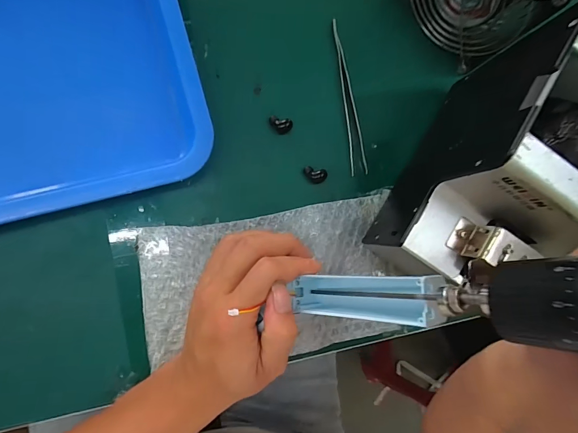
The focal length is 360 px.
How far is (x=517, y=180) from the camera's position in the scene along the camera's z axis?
0.20 metres

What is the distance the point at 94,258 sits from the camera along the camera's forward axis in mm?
286

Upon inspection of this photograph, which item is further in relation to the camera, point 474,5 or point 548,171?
point 474,5

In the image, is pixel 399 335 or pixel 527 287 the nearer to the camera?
pixel 527 287

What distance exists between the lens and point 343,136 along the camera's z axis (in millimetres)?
328

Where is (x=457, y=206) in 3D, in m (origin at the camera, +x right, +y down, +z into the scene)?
(0.121, -0.007, 0.257)

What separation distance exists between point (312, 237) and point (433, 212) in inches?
4.01

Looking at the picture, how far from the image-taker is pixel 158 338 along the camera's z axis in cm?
29.0

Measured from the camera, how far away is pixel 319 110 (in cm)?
32.6

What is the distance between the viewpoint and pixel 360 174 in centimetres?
33.0

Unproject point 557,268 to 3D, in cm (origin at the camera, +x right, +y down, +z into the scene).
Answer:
(9.6, 1.9, 12.6)

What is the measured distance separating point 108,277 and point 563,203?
317mm

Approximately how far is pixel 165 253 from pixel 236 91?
0.15 metres

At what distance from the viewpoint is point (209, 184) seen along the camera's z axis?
30.4 cm

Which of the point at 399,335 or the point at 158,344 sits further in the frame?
the point at 399,335

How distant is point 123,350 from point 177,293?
5.9cm

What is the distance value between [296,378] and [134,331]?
0.755 ft

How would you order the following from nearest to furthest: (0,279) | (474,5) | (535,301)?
(535,301) < (0,279) < (474,5)

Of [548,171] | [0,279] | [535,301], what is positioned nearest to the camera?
[535,301]

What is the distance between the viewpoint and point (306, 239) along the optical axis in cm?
31.0

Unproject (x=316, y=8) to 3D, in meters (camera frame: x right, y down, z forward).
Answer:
(0.026, -0.193, 0.331)

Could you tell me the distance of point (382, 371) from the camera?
3.248ft
